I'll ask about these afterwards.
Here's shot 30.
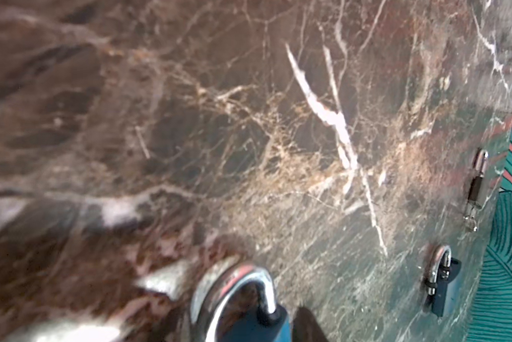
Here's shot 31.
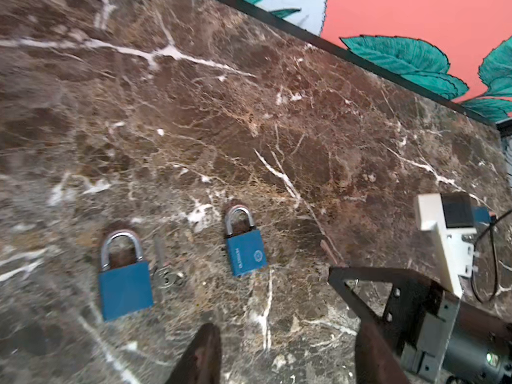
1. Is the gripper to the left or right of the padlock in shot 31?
right
